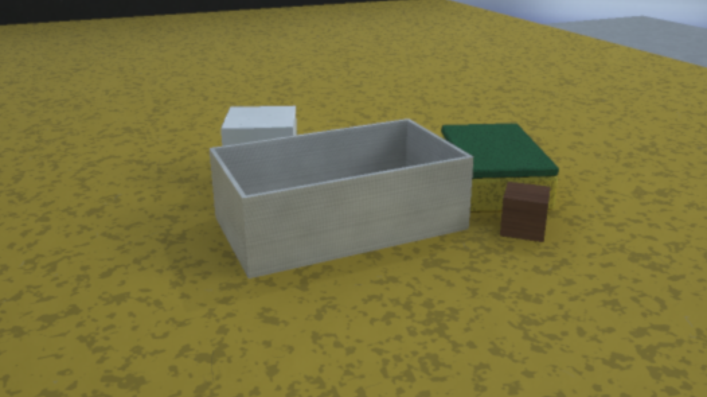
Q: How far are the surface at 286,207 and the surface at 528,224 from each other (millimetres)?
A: 138
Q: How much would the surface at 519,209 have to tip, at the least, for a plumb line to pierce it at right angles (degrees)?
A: 90
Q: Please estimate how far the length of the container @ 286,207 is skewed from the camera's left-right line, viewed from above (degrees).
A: 24
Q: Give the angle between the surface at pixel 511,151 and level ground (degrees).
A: 0
